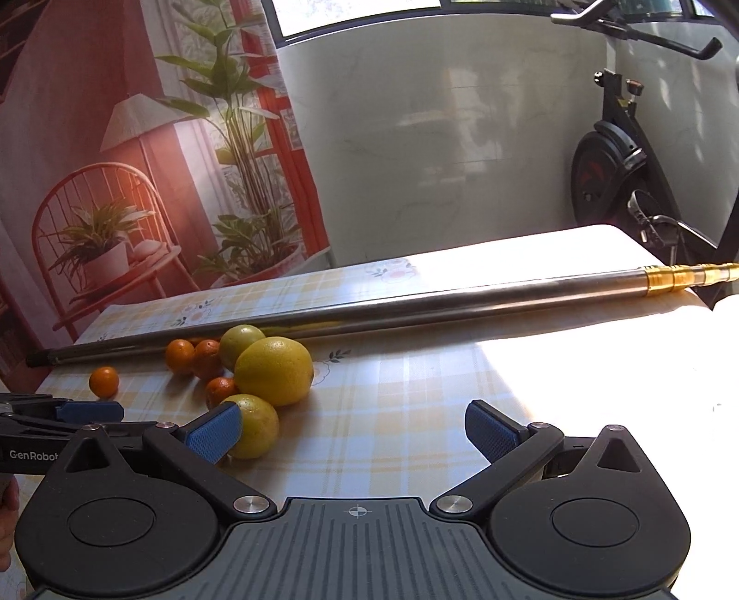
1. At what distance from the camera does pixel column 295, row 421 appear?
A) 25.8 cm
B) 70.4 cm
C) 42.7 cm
A
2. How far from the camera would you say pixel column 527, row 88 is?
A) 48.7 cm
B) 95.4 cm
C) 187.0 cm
B
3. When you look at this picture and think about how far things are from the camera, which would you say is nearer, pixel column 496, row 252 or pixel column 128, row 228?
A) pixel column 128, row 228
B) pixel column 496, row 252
B
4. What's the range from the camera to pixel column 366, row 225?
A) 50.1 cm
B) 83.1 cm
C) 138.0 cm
C
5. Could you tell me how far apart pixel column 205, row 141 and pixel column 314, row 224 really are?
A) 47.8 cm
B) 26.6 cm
A
